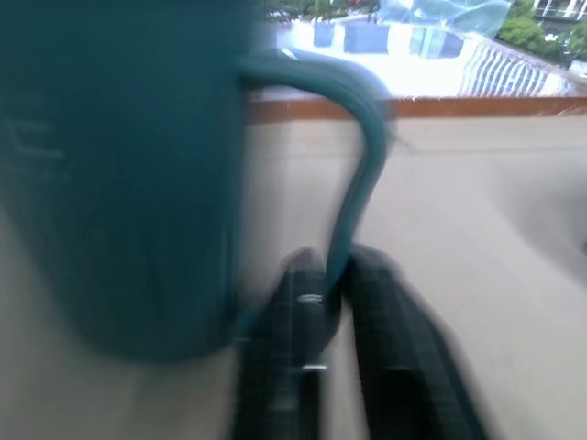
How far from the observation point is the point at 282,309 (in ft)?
0.228

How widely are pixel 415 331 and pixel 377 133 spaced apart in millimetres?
37

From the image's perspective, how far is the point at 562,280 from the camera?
0.510 feet

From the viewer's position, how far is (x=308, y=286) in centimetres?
7.5

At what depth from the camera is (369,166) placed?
7.2 cm

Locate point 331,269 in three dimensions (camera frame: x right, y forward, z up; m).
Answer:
(0.010, 0.085, -0.012)

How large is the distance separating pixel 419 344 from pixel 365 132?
0.040 metres

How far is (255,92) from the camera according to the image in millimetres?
67

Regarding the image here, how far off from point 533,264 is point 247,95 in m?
0.160

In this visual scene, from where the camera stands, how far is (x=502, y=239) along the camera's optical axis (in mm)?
178

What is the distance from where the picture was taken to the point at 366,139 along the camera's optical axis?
69mm

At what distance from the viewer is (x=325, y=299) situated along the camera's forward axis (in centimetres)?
7.4

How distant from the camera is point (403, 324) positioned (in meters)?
0.067

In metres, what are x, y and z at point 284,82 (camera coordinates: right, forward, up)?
(-0.001, 0.063, 0.024)

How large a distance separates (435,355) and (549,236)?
0.523 ft

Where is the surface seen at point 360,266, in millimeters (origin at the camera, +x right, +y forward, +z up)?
(16, 79, -10)
